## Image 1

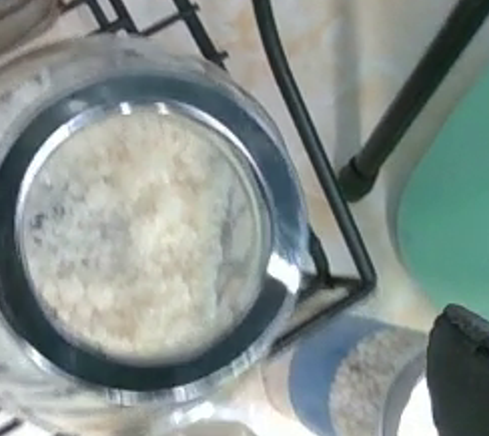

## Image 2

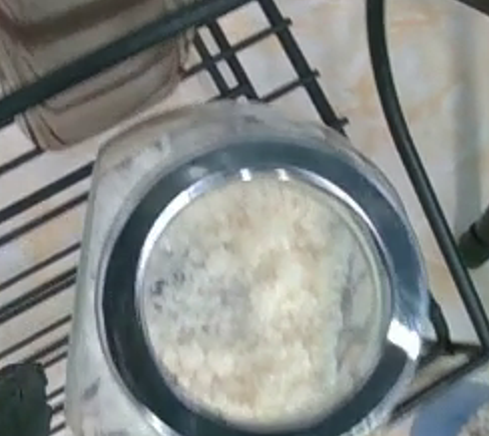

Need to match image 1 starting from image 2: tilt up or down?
Down.
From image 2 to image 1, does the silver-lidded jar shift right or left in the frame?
Left.
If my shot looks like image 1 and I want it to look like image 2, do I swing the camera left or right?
Left.
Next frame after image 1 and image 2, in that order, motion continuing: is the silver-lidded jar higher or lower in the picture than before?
Lower.
